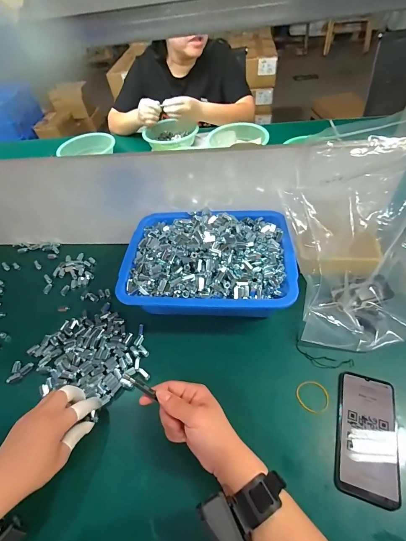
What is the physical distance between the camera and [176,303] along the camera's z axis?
0.458 meters

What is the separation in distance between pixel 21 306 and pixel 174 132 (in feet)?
2.544

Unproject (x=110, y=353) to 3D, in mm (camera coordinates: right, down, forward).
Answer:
(-165, 149, 504)

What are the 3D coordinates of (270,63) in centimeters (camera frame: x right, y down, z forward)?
(40.2, -122.8, 166.7)

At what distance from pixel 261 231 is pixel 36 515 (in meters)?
0.537

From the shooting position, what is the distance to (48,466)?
359 millimetres

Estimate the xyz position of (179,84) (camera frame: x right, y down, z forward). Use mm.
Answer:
(-89, -713, 1079)

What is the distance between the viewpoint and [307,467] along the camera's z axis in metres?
0.376

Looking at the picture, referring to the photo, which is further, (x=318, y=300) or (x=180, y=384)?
(x=318, y=300)

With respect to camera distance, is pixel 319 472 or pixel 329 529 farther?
pixel 319 472

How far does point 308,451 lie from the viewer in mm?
388

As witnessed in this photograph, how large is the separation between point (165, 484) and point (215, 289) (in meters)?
0.276

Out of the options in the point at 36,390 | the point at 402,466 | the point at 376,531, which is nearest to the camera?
the point at 376,531

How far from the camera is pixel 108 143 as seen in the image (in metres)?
0.950

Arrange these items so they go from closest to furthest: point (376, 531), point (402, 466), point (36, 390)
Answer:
1. point (376, 531)
2. point (402, 466)
3. point (36, 390)

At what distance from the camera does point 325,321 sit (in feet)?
1.508

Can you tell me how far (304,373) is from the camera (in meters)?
0.451

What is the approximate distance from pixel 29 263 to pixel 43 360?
0.286 metres

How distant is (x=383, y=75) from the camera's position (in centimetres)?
109.4

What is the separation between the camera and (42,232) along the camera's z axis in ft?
2.350

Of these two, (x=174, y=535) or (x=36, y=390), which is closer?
(x=174, y=535)

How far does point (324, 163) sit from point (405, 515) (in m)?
0.490

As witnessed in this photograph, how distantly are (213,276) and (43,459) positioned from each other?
1.102ft
